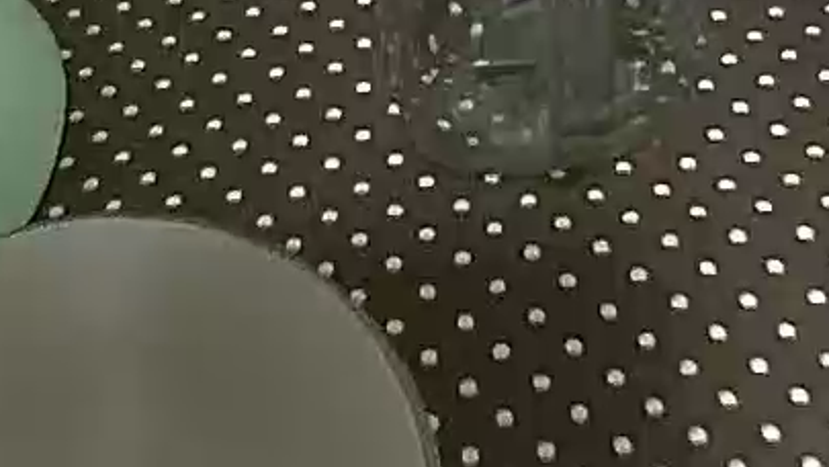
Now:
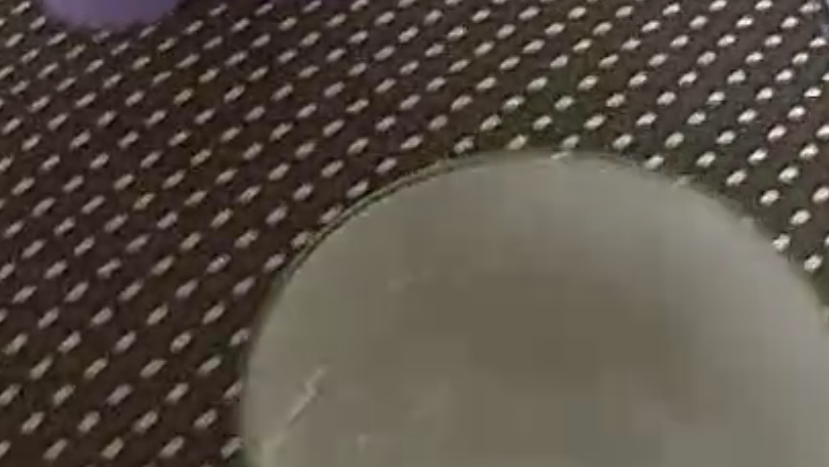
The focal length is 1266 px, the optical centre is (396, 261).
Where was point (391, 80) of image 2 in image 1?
out of view
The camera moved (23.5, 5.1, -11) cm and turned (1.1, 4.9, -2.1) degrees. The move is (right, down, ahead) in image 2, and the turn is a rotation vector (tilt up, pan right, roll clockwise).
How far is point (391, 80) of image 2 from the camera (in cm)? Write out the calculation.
Same point in image 1: out of view, so can't triangulate
Depth by eye ≈ 40.1 cm
